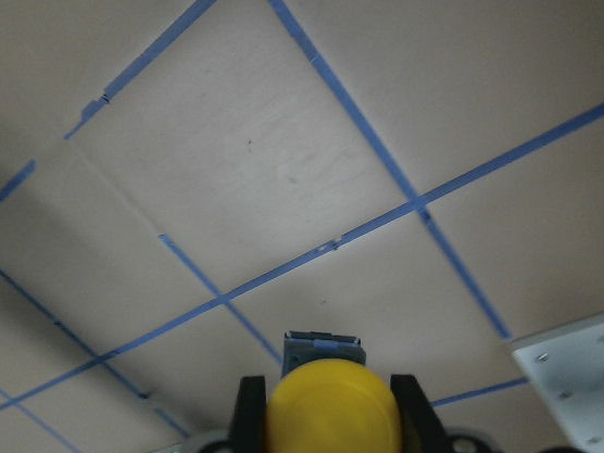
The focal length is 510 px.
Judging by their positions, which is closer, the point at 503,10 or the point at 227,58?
the point at 503,10

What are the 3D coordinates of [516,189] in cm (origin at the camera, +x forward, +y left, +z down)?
(43.2, -18.1, -3.1)

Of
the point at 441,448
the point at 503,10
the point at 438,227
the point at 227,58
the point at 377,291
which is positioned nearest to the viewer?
the point at 441,448

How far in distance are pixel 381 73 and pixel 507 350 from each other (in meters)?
0.33

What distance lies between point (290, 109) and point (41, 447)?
80.6 centimetres

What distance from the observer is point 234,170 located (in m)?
0.47

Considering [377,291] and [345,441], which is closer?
[345,441]

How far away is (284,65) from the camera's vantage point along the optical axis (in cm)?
40.9

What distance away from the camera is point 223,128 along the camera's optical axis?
0.45m

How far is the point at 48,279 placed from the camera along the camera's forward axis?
24.37 inches

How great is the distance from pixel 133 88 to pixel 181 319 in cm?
29.0

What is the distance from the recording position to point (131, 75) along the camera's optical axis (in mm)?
439

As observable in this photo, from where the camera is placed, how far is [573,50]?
1.189 feet

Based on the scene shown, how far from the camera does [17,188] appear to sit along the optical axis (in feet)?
1.78

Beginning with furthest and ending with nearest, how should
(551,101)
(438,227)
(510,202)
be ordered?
(438,227)
(510,202)
(551,101)

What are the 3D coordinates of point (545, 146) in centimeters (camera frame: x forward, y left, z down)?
(40.6, -19.4, -6.4)

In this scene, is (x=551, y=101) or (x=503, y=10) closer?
(x=503, y=10)

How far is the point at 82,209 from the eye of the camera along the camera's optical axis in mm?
541

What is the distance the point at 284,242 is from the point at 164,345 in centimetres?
25.0

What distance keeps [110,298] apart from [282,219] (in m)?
0.27

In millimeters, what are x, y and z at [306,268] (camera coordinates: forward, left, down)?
(528, -5, 44)

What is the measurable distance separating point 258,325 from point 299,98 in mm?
285

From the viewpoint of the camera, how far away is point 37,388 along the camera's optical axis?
773mm
